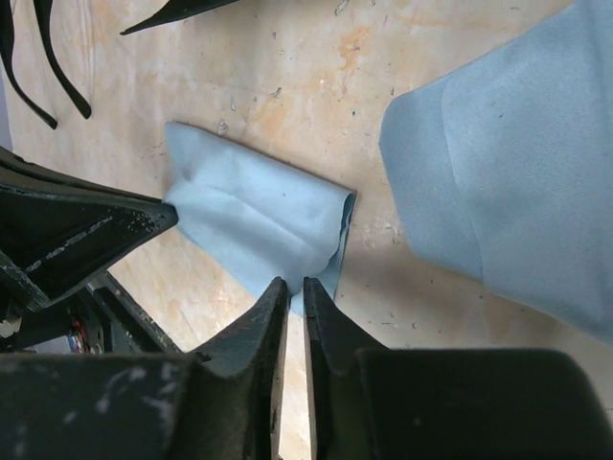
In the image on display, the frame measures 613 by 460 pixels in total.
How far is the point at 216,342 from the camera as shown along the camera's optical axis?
83 mm

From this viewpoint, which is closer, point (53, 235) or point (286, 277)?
point (286, 277)

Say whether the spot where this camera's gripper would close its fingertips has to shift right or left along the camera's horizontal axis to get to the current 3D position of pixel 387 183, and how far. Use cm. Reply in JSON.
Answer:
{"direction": "right", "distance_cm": 3.2}

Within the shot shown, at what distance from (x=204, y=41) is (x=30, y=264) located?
0.142 metres

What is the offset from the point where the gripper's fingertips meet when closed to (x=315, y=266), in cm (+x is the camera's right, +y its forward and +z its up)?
(0.8, 1.0, 0.6)

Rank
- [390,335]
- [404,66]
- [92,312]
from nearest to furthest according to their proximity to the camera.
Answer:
[404,66], [390,335], [92,312]

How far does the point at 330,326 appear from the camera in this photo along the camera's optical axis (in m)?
0.093

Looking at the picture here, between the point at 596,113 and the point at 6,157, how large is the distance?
0.242 meters

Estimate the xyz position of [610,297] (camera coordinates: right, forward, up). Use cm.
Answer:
(6.9, 8.4, -1.5)

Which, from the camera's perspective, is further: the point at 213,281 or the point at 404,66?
the point at 213,281

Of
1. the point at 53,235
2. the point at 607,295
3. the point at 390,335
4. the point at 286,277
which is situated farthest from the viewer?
the point at 53,235

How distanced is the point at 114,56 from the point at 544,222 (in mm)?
283

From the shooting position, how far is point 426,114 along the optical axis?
0.378 ft

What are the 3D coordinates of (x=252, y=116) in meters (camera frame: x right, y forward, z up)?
(-0.025, 0.172, 0.054)

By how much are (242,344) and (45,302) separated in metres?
0.166

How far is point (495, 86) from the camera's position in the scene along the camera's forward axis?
100mm

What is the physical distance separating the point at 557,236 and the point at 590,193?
0.012 metres

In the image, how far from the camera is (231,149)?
0.595 feet

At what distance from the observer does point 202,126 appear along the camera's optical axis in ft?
0.661

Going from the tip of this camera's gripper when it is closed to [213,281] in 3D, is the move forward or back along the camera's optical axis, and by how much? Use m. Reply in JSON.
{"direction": "forward", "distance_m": 0.074}

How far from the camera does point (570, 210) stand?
3.50 inches

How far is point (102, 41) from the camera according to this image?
268 mm

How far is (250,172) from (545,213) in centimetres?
12.2

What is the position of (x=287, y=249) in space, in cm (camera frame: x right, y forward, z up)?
(-0.8, 17.0, -0.7)

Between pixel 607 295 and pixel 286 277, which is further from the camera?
pixel 286 277

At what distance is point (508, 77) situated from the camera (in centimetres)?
9.8

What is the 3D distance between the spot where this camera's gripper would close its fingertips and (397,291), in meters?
0.039
